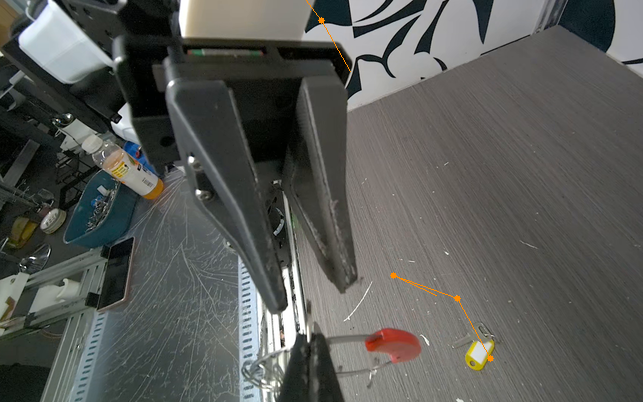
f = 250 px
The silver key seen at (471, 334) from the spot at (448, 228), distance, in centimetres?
15.7 cm

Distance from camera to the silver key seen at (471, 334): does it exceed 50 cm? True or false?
false

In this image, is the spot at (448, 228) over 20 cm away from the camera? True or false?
true

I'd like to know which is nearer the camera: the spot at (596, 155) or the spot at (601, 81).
the spot at (596, 155)

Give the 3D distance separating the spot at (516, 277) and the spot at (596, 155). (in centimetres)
25.6 cm

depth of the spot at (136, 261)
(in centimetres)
60.7 cm

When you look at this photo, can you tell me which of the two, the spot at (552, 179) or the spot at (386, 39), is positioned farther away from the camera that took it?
the spot at (386, 39)

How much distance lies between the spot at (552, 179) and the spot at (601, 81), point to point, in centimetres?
24.7 cm

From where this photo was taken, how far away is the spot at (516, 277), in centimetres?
39.5 cm

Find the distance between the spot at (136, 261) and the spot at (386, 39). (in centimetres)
80.2 cm

